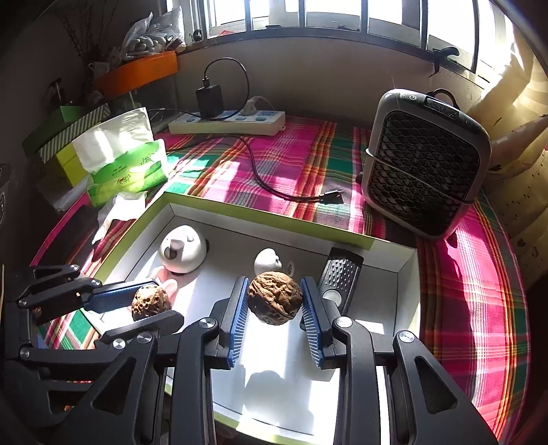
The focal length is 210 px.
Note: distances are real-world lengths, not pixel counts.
The vector from point (178, 346) to point (377, 241) has a length of 14.4 cm.
The range from the camera to point (203, 184) is 25.6 cm.
The range from the camera to point (178, 346) is 6.4 cm.
As the crow flies, point (399, 174) to point (219, 134) is 32.8 cm.
